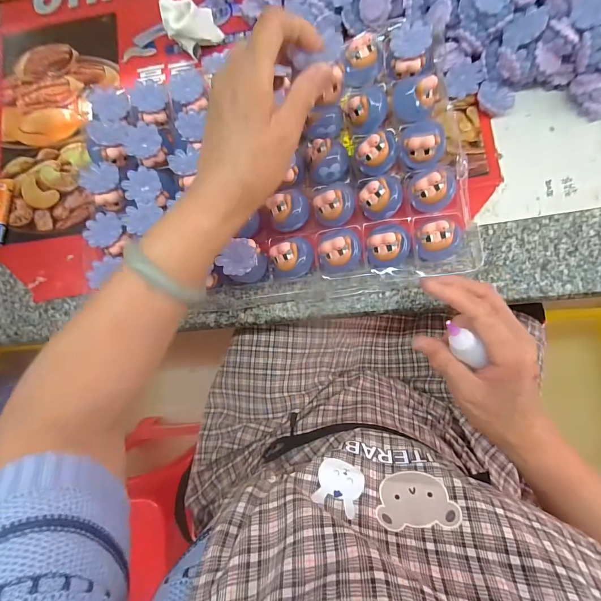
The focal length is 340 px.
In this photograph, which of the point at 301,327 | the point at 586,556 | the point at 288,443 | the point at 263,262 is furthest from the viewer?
the point at 301,327

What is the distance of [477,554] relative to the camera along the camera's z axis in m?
0.196

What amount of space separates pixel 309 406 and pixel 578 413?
1.045m

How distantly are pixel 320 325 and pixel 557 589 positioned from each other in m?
0.297

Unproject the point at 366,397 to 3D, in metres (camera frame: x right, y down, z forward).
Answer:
(0.083, 0.122, 0.422)

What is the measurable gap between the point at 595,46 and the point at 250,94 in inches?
13.07

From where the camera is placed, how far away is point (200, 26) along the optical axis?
37.4cm

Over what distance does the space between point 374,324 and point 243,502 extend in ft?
1.256

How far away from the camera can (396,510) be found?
0.725 feet

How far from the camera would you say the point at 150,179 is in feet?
1.101

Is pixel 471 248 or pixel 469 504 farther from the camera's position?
pixel 471 248

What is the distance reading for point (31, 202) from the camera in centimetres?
40.4

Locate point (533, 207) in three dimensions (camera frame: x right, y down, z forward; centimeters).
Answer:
(23.5, -9.4, 34.0)

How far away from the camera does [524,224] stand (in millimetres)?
340

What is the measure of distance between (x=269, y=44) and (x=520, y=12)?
0.286 meters

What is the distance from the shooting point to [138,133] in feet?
1.121

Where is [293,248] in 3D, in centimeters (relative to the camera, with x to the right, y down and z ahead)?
(-0.7, -4.9, 31.4)

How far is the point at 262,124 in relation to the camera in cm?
21.8

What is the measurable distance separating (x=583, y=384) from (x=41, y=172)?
1.364 m

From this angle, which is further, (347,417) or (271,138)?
(347,417)

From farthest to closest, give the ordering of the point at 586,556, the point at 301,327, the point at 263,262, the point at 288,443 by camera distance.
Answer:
the point at 301,327 → the point at 288,443 → the point at 263,262 → the point at 586,556

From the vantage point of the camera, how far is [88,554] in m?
0.183
